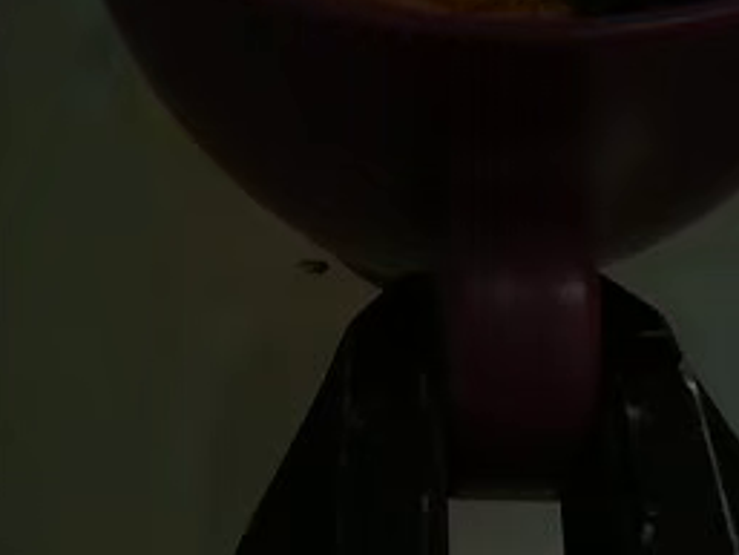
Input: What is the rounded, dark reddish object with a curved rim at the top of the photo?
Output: A bowl or a large cup.
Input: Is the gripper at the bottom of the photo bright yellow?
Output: No, it is black.
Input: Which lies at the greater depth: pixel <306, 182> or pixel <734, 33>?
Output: pixel <306, 182>
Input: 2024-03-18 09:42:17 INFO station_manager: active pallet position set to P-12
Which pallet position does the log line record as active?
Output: P-12
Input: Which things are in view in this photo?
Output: A dark reddish rounded vessel with a handle-like part, a black gripper, a pale patch at the bottom edge and a small dark speck on a plain surface are in view.
